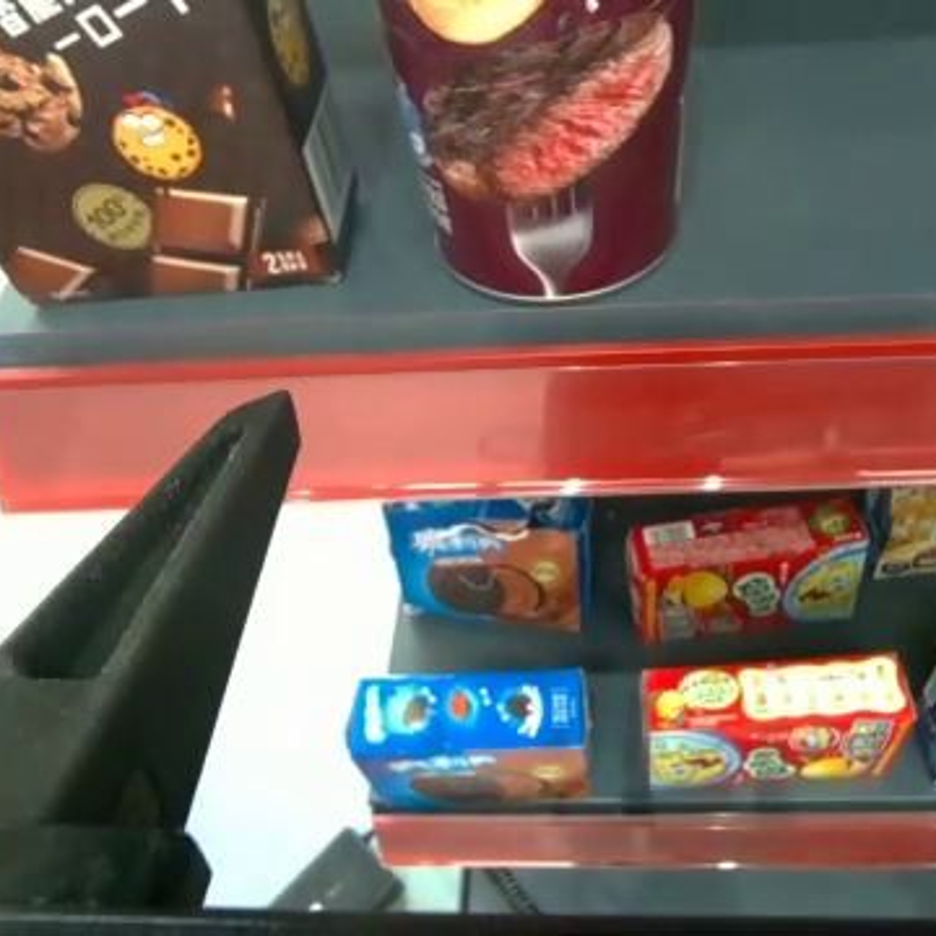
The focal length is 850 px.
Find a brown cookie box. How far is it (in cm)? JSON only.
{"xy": [118, 120], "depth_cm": 18.7}
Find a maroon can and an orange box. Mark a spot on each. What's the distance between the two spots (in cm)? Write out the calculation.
Maroon can: at (539, 79), depth ≈ 17.0 cm
Orange box: at (752, 724), depth ≈ 47.7 cm
Gap across the image ≈ 24.8 cm
Depth gap = 47.7 − 17.0 = 30.7 cm
Total distance = √(gap across the image² + depth gap²) = √(24.8² + 30.7²) = 39.5 cm
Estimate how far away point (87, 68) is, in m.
0.178
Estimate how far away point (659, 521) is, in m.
0.593
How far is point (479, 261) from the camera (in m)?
0.208
